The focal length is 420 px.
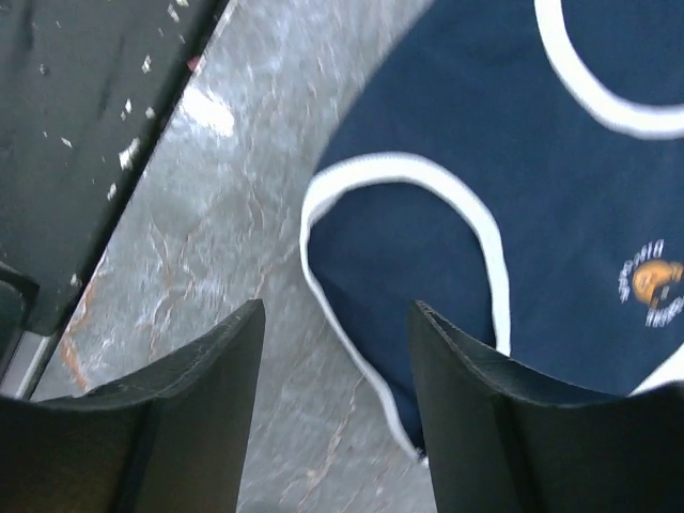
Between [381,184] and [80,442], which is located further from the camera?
[381,184]

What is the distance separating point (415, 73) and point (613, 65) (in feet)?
0.26

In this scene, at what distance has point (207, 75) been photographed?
0.15 metres

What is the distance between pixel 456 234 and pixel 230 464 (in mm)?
128

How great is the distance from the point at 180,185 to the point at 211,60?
0.164 feet

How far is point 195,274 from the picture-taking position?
0.19 m

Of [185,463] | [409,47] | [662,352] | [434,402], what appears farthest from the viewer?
[662,352]

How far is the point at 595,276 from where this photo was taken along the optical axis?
0.648ft

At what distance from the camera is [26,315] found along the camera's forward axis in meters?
0.18

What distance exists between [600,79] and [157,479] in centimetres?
19.4

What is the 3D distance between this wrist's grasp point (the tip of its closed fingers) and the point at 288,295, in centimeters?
5.1

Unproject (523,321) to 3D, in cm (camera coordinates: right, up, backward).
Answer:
(9.0, -3.1, -20.5)

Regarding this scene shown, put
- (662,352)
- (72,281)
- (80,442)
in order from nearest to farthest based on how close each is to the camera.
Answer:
(80,442)
(72,281)
(662,352)

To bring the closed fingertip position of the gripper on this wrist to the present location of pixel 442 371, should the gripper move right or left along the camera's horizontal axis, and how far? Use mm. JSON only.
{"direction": "right", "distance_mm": 27}

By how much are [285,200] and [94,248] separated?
0.09 meters

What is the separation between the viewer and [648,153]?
17.9 centimetres

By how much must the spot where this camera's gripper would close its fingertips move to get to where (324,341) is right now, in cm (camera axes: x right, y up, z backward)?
(-0.6, -2.1, -5.7)

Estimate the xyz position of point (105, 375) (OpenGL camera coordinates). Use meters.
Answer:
(-0.115, -0.058, -0.204)

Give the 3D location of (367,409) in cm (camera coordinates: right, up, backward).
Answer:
(1.5, -8.3, -22.6)

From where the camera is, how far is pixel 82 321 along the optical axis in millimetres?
191

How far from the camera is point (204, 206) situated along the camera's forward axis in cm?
17.5

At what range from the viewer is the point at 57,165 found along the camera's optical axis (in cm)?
16.2

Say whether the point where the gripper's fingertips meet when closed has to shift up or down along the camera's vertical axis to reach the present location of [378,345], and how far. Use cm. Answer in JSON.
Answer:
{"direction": "down", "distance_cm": 2.2}

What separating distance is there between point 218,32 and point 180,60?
1.7 cm

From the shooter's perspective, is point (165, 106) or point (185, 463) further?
point (165, 106)

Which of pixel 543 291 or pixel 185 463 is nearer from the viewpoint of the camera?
pixel 185 463

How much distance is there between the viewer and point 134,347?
19.9cm
